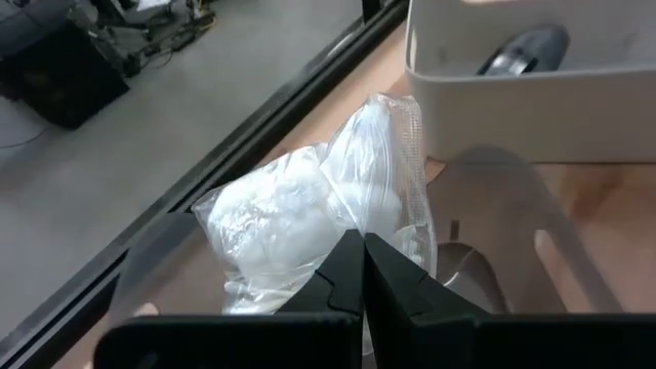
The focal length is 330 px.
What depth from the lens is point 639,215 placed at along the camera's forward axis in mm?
199

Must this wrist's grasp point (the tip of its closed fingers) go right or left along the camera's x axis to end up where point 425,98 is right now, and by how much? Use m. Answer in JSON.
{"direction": "right", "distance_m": 0.049}

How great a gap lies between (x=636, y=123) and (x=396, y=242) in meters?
0.17

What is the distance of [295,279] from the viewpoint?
0.12m

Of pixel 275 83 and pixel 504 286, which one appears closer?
pixel 504 286

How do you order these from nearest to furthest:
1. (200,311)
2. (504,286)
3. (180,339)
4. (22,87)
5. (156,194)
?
1. (180,339)
2. (504,286)
3. (200,311)
4. (156,194)
5. (22,87)

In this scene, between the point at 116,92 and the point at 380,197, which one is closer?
the point at 380,197

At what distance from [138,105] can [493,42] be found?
2380mm

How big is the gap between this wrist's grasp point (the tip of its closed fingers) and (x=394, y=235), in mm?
15

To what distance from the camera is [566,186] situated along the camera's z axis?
221 mm

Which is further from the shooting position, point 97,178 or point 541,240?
point 97,178

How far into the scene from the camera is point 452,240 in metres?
0.22

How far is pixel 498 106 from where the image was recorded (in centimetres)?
19.5

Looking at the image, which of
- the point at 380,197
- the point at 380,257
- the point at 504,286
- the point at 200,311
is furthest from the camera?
the point at 200,311

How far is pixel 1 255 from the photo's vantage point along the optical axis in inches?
63.11

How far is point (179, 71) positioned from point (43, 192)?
43.99 inches

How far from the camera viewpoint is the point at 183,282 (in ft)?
0.80

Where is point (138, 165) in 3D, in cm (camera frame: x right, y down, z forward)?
(-103.9, -11.9, 178.4)

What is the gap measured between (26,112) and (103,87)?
75.4cm

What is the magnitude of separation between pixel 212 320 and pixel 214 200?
0.12m

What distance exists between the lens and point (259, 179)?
141 millimetres

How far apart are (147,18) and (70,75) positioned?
1004 millimetres

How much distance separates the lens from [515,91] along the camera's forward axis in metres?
0.18

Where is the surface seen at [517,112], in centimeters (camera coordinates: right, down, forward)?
(11.1, -4.5, 19.6)

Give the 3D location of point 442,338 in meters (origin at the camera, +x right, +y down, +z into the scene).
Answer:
(0.016, 0.021, 0.046)

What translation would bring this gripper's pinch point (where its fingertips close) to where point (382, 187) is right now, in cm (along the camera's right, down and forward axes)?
(0.8, -1.9, 1.0)

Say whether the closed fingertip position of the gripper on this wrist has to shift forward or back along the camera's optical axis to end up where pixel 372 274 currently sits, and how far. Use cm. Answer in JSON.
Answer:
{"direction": "back", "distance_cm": 2.4}
